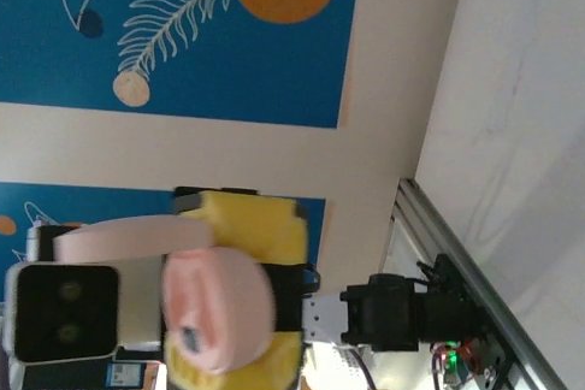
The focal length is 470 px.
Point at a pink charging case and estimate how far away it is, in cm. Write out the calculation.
Location: (218, 301)
Edge pixels: (212, 248), (226, 370)
Apparent size = √((226 − 212)² + (370 − 248)²) = 123 px
Actual size ≈ 3.6 cm
Depth = focal length × actual size ÷ apparent size = 470 × 3.6 ÷ 123 = 13.8 cm
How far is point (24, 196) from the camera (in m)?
0.734
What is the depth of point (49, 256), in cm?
20.4
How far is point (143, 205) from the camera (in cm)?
76.9
